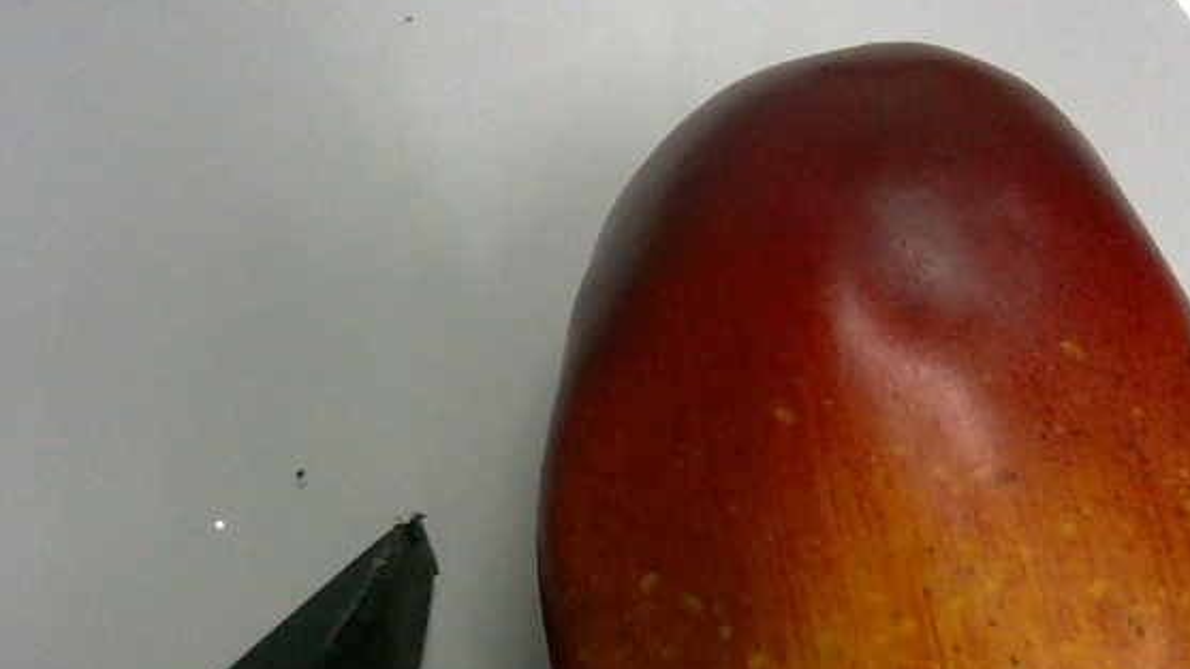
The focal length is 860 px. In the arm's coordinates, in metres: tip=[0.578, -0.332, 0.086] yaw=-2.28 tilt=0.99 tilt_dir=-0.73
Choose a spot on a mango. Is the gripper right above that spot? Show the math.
Mango: pixel (919, 511)
Spot straight below the gripper: (778, 529)
Error right in the picture ≈ 0.006 m
Error up in the picture ≈ -0.008 m, ignoring height (the point only appears above the landing spot because of the viewpoint)
Picture right, in the arm's axes = (cos(yaw), sin(yaw)) = (cos(-2.28), sin(-2.28)) = (-0.651, -0.759)
Picture up, in the arm's axes = (-sin(yaw), cos(yaw)) = (0.759, -0.651)
Move = error right × picture right + error up × picture up = 0.006 × (-0.651, -0.759) + (-0.008) × (0.759, -0.651) = (-0.010, 0.001) m
New position = tip + move = (0.578, -0.332) + (-0.010, 0.001) = (0.568, -0.331) m
Length of the move = √((-0.010)² + 0.001²) = 0.010 m
Lined up (within 0.02 m)? 0.010 < 0.02, so yes
